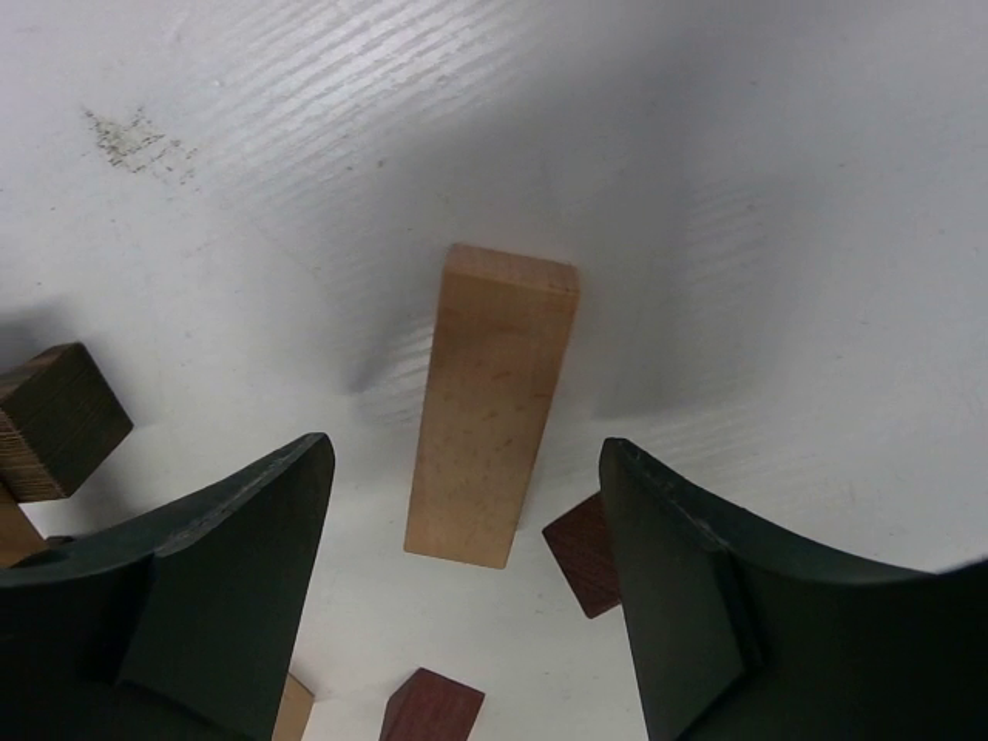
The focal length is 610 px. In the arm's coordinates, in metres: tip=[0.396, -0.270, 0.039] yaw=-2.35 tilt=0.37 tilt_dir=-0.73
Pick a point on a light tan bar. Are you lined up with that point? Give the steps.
Light tan bar: pixel (491, 405)
Where the gripper would land: (465, 446)
Error right in the image ≈ 0.007 m
Error up in the image ≈ 0.013 m
Image right, in the arm's axes = (cos(yaw), sin(yaw)) = (cos(-2.35), sin(-2.35)) = (-0.703, -0.711)
Image up, in the arm's axes = (-sin(yaw), cos(yaw)) = (0.711, -0.703)
Move = error right · image right + error up · image up = 0.007 · (-0.703, -0.711) + 0.013 · (0.711, -0.703) = (0.004, -0.014) m
Target = tip + move = (0.396, -0.270) + (0.004, -0.014) = (0.400, -0.284) m
Distance to move = √(0.004² + (-0.014)²) = 0.015 m
Lined up (within 0.02 m)? 0.015 < 0.02, so yes
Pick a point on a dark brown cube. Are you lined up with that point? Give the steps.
Dark brown cube: pixel (62, 417)
Where the gripper would land: (465, 446)
Error right in the image ≈ -0.102 m
Error up in the image ≈ 0.006 m
Image right, in the arm's axes = (cos(yaw), sin(yaw)) = (cos(-2.35), sin(-2.35)) = (-0.703, -0.711)
Image up, in the arm's axes = (-sin(yaw), cos(yaw)) = (0.711, -0.703)
Move = error right · image right + error up · image up = -0.102 · (-0.703, -0.711) + 0.006 · (0.711, -0.703) = (0.076, 0.068) m
Target = tip + move = (0.396, -0.270) + (0.076, 0.068) = (0.472, -0.202) m
Distance to move = √(0.076² + 0.068²) = 0.102 m
Lined up (within 0.02 m)? 0.102 ≥ 0.02, so no
